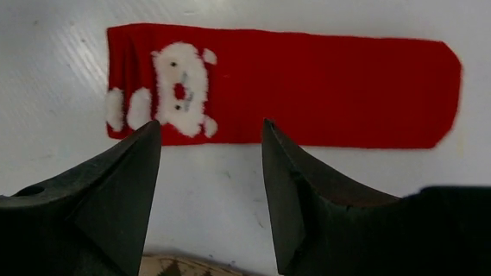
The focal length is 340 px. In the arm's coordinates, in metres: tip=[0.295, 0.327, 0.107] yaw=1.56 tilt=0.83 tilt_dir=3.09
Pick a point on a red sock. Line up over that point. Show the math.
Red sock: at (346, 91)
Going straight down, the gripper lands at: (211, 109)
Error right in the image ≈ 0.095 m
Error up in the image ≈ 0.012 m
Image right, in the arm's axes = (cos(yaw), sin(yaw)) = (cos(1.56), sin(1.56)) = (0.011, 1.000)
Image up, in the arm's axes = (-sin(yaw), cos(yaw)) = (-1.000, 0.011)
Move = error right × image right + error up × image up = 0.095 × (0.011, 1.000) + 0.012 × (-1.000, 0.011) = (-0.011, 0.095) m
Target = tip + move = (0.295, 0.327) + (-0.011, 0.095) = (0.284, 0.422) m
Length of the move = √((-0.011)² + 0.095²) = 0.096 m
Lined up to begin with (within 0.02 m)? 0.096 ≥ 0.02, so no
